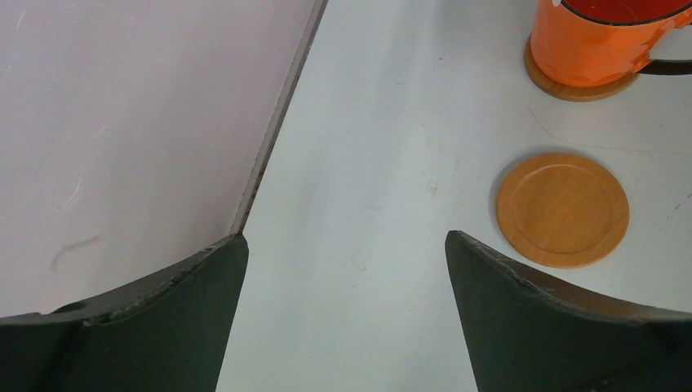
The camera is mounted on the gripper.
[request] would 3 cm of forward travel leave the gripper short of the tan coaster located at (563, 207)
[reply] Yep.
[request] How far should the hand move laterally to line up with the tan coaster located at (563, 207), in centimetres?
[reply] 16.7 cm right.
